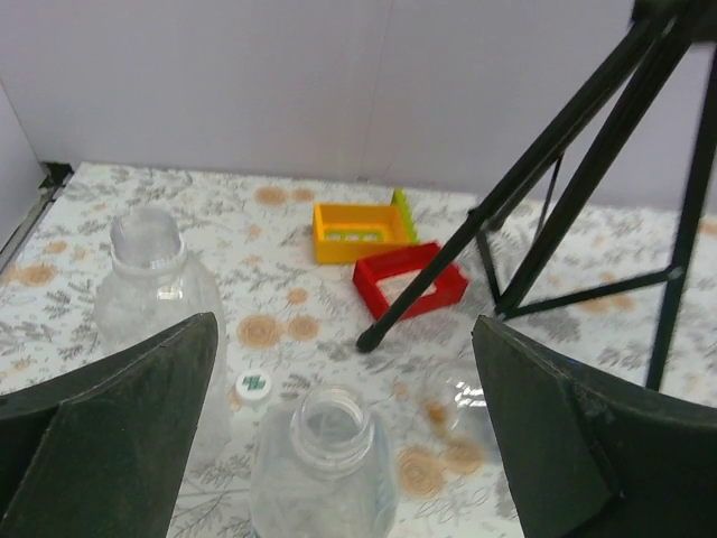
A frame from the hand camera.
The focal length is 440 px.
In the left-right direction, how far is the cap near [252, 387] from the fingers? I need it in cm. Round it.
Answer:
8cm left
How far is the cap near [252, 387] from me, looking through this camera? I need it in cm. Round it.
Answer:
36cm
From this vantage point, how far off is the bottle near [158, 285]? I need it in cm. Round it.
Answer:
20cm
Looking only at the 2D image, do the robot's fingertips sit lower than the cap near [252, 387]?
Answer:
no
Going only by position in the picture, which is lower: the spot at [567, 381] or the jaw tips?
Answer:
the spot at [567, 381]
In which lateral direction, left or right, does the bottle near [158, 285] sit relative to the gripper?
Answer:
left
